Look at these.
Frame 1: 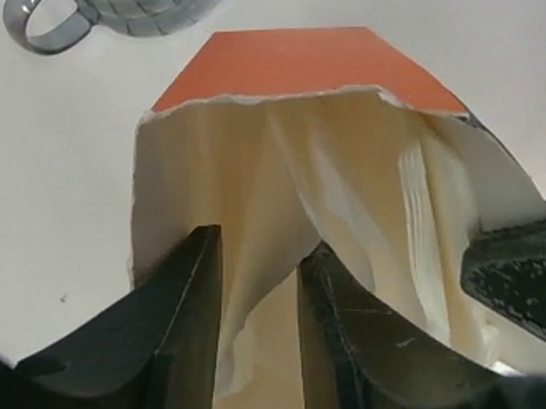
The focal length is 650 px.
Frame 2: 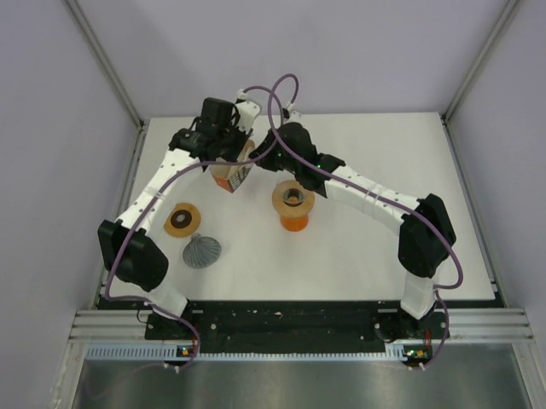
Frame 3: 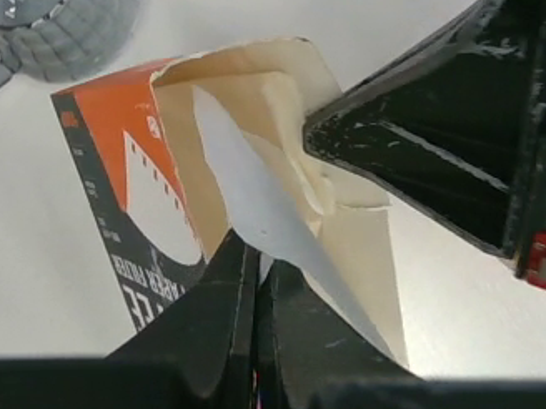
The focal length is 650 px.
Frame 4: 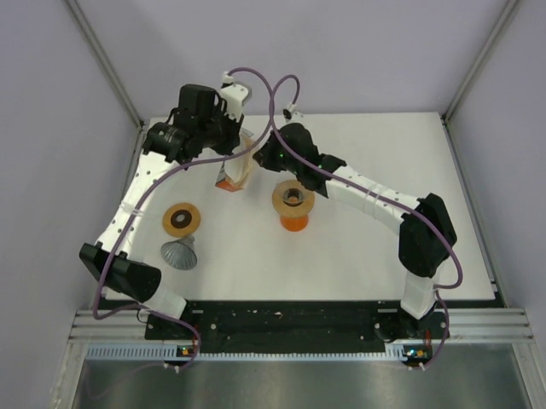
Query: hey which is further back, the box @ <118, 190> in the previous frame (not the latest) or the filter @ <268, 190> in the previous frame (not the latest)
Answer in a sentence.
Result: Of the box @ <118, 190> in the previous frame (not the latest) and the filter @ <268, 190> in the previous frame (not the latest), the one farther from the camera is the box.
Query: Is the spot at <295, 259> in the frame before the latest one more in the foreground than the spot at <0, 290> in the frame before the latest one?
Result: Yes
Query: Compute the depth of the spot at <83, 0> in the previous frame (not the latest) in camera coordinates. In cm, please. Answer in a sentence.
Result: The spot at <83, 0> in the previous frame (not the latest) is at a depth of 38.8 centimeters.
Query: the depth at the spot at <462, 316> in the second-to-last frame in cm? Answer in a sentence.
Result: Judging by eye, the spot at <462, 316> in the second-to-last frame is 44.8 centimeters from the camera.
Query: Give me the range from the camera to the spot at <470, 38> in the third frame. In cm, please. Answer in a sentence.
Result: The z-distance from the camera to the spot at <470, 38> in the third frame is 15.8 centimeters.
